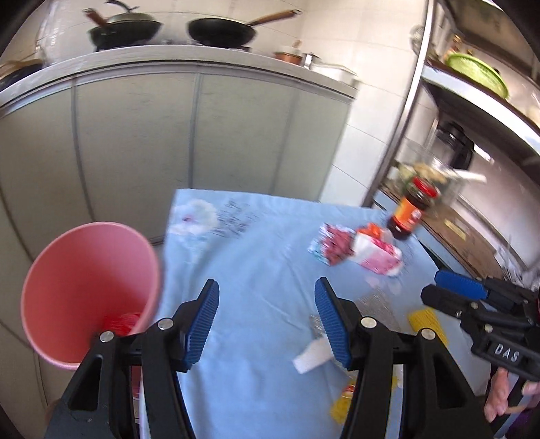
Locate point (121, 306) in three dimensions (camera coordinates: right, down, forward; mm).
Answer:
(-289, 166, 314)

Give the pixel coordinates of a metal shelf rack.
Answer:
(477, 98)

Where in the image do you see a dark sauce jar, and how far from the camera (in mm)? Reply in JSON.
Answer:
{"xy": [411, 209], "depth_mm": 362}

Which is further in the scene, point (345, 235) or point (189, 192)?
point (189, 192)

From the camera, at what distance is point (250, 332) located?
199 millimetres

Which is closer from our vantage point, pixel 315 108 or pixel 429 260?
pixel 429 260

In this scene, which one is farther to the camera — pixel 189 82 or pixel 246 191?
pixel 246 191

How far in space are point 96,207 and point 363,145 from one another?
1182 millimetres

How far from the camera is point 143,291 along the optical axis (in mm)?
319

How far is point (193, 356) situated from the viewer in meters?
0.06

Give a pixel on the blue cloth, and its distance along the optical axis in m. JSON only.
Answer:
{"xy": [256, 257], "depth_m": 0.285}

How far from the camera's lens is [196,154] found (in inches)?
27.03

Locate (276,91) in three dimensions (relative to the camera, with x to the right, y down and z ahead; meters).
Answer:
(0.024, -0.478, 0.693)

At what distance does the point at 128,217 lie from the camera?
662mm

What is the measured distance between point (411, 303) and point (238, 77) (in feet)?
2.49

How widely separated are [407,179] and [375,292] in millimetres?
386

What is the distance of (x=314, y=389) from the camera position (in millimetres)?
157

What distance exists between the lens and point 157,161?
2.023 ft

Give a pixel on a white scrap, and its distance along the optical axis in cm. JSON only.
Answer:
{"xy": [313, 357], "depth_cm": 18.7}

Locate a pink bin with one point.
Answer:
[87, 292]

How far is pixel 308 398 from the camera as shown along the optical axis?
0.15 m

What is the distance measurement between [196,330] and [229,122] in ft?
2.39
